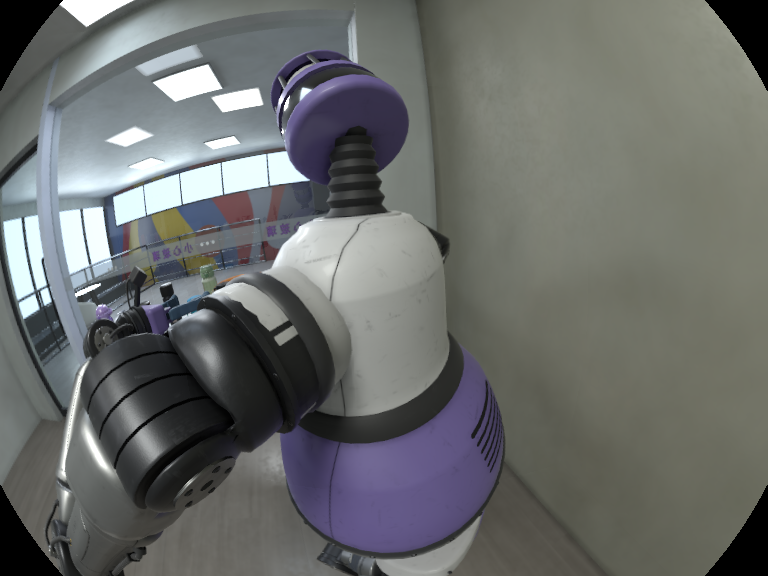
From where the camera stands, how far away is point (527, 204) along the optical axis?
0.736 meters

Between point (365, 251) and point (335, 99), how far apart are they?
15.3cm

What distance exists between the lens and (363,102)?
21.4 cm

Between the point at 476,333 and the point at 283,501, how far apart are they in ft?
4.005

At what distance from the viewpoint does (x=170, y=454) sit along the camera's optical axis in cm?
7.4

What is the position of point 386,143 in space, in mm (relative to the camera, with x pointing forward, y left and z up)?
(275, -3, 171)

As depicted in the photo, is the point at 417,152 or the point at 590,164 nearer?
the point at 590,164

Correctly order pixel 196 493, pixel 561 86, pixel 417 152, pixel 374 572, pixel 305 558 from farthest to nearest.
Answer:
pixel 417 152, pixel 305 558, pixel 561 86, pixel 374 572, pixel 196 493

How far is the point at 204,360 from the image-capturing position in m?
0.121

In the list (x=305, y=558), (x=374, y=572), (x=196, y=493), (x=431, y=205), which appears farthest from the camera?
(x=431, y=205)

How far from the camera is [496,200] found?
0.875 meters

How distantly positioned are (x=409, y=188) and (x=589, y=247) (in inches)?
35.33

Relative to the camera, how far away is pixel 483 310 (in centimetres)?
108.0

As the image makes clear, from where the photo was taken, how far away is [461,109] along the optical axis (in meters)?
0.905

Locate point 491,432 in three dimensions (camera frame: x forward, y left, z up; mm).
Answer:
(286, -142, -191)

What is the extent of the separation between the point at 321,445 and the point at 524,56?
3.570ft

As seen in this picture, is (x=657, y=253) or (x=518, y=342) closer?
(x=657, y=253)

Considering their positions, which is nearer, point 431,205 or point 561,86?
point 561,86

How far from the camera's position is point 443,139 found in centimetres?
109.4

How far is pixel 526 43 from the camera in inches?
18.78

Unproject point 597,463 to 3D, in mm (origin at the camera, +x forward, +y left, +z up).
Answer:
(498, -692, -569)

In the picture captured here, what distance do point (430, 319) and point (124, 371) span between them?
0.255 metres

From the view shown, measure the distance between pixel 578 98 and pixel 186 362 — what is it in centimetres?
90.2
